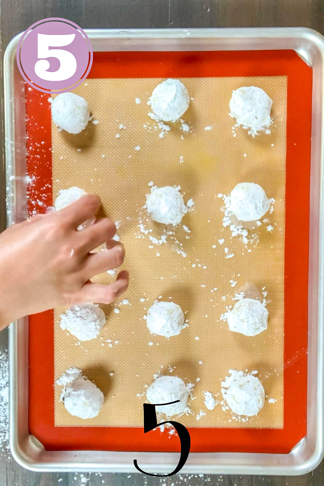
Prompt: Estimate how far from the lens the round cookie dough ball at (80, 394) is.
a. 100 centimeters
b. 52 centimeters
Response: b.

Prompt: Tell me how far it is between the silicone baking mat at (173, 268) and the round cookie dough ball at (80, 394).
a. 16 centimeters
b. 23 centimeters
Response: a.

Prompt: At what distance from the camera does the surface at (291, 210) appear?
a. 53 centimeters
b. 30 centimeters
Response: a.

